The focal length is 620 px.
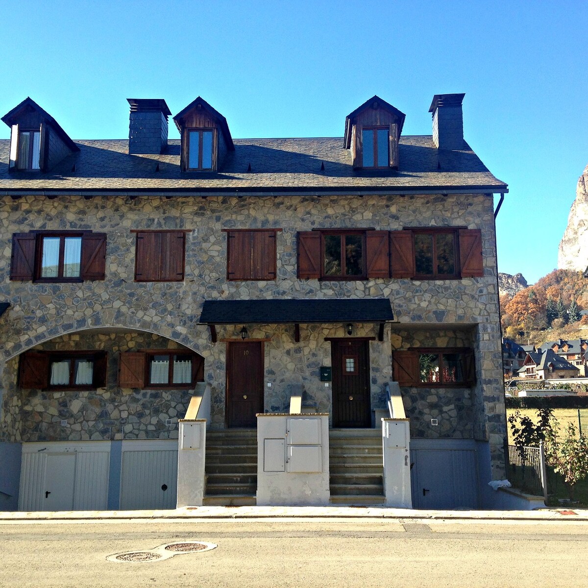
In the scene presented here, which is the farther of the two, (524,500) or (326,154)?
(326,154)

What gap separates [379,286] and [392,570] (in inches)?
364

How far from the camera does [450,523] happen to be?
11.0m

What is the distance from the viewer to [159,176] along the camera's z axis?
1714 cm

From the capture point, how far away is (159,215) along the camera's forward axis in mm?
16516

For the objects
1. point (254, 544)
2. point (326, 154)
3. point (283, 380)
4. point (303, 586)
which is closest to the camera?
point (303, 586)

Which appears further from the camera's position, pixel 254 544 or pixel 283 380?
pixel 283 380

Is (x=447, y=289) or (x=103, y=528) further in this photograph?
(x=447, y=289)

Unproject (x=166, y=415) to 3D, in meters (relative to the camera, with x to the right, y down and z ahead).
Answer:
(-3.39, 3.23, 16.52)

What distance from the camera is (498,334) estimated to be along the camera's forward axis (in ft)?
51.2

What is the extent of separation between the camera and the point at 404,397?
54.2 feet

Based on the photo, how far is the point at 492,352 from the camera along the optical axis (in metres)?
15.6

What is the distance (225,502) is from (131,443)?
4.49 meters

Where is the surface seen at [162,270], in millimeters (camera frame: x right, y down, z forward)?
(-3441, -611, 16281)

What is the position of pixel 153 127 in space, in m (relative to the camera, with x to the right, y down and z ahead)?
(-4.39, -5.20, 19.34)

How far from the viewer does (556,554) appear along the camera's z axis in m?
8.41

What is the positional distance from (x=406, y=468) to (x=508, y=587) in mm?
5964

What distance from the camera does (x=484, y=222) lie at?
16266 mm

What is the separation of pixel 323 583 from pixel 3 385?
11.6 meters

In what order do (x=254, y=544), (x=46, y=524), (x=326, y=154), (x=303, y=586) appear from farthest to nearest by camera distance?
(x=326, y=154) > (x=46, y=524) > (x=254, y=544) > (x=303, y=586)

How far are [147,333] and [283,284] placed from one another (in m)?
4.03

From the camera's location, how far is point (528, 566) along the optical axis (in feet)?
25.5

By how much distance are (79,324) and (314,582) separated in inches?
431
